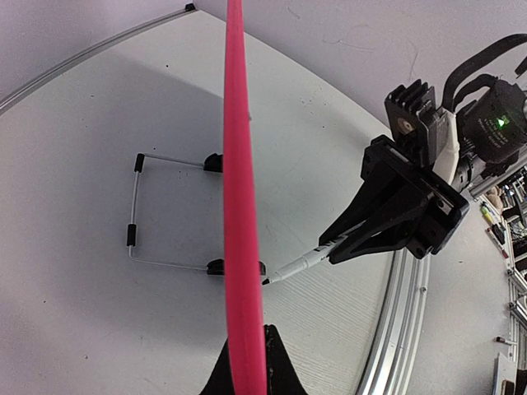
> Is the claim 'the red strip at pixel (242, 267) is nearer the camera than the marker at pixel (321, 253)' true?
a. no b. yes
b.
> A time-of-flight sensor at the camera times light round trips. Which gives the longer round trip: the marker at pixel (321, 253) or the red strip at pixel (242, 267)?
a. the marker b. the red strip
a.
